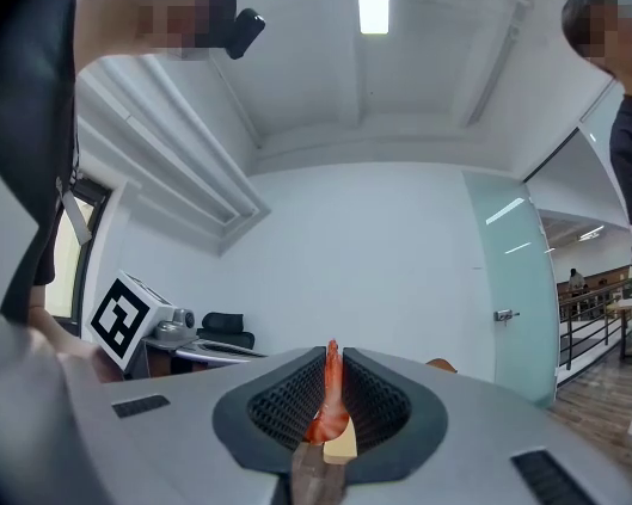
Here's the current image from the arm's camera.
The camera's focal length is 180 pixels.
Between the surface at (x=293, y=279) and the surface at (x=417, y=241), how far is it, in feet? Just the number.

3.5

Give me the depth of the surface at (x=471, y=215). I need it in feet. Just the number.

4.1

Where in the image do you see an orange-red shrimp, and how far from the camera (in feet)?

(x=330, y=401), 0.3ft

